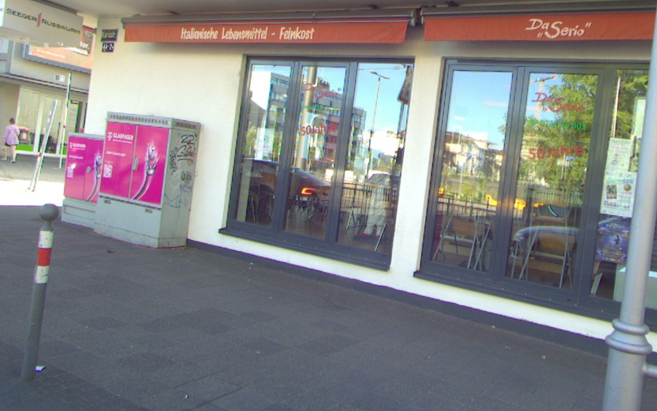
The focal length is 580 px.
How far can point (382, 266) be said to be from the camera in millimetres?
6634

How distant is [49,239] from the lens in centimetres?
809

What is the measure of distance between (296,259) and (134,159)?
9.36 feet

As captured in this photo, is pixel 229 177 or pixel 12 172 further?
pixel 12 172

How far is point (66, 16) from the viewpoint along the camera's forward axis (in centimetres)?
961

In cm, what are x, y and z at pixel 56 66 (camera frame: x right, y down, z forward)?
(-1195, -596, 2667)

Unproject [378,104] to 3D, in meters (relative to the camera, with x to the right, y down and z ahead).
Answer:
(1.43, -2.73, 16.13)

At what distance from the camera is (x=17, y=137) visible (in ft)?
78.7

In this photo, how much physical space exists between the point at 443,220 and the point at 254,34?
10.7 ft

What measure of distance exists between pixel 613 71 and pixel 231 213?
16.8 ft

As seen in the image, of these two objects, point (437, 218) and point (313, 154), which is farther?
point (313, 154)

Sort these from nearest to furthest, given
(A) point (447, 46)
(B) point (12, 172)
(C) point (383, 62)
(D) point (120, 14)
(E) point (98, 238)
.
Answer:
(A) point (447, 46) → (C) point (383, 62) → (E) point (98, 238) → (D) point (120, 14) → (B) point (12, 172)

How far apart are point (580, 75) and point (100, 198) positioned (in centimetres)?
679

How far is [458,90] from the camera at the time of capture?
6.53 meters

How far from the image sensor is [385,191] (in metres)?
7.75

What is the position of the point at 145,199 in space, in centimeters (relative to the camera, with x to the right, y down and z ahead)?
(-250, -9, 826)

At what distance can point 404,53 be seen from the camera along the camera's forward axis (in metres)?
6.53

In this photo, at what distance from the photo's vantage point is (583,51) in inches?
213

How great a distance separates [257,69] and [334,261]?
2.97 meters

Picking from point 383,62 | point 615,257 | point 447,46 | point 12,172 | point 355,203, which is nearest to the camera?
point 615,257

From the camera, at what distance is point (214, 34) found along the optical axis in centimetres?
776

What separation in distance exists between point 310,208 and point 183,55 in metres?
4.25

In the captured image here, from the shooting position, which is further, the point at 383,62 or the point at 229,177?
the point at 229,177
